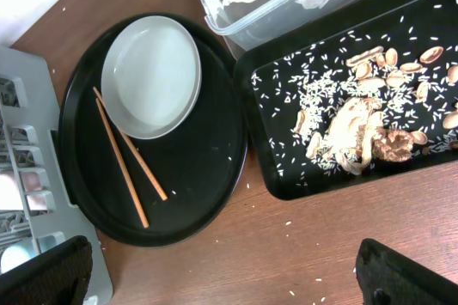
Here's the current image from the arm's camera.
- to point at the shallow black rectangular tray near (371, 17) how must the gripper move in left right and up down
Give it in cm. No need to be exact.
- 17 cm right, 8 cm up
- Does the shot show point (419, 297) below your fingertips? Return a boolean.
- True
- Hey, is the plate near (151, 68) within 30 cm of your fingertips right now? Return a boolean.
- False
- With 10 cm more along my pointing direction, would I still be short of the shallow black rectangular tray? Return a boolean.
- True
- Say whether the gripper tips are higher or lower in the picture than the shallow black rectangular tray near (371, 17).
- Lower
